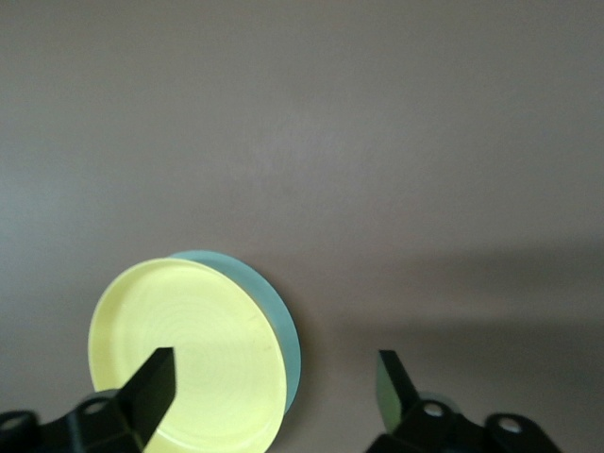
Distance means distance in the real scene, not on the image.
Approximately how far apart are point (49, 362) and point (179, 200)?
0.24 m

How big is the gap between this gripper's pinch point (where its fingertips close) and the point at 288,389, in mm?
136

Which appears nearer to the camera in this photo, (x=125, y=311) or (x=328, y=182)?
(x=328, y=182)

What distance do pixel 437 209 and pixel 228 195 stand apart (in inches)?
6.52

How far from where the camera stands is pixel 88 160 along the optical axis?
349 mm

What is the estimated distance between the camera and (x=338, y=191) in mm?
280

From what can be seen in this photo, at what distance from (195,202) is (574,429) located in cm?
32.7

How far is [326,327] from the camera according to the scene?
291 mm

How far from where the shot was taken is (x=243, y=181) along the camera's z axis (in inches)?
11.90

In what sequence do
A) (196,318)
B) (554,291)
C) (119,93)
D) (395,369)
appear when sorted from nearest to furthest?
(395,369), (554,291), (196,318), (119,93)

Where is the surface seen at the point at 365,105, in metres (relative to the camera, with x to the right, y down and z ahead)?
(0.045, -0.090, 0.268)

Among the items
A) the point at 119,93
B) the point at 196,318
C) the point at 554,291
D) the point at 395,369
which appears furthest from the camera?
the point at 119,93

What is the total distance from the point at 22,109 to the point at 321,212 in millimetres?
331

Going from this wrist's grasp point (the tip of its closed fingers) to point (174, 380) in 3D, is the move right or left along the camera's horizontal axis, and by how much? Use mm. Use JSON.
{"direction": "left", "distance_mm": 43}

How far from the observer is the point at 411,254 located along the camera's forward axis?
10.52 inches

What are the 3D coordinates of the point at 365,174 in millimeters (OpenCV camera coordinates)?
(46, -40, 272)

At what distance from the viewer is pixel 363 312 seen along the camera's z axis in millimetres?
281

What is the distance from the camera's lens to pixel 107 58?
0.33 m

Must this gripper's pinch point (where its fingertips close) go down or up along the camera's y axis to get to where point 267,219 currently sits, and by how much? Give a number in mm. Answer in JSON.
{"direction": "up", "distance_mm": 67}

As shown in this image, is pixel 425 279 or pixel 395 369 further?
pixel 425 279

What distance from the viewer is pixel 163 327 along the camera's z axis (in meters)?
0.31

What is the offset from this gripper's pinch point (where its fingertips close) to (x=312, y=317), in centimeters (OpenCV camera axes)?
(1.8, 1.2, 13.0)

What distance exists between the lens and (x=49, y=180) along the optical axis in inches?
14.37

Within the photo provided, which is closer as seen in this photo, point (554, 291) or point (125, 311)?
point (554, 291)

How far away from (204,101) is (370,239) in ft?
0.59

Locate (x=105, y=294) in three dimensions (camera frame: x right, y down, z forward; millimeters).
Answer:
(-164, 55, 298)

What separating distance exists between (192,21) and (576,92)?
0.29 meters
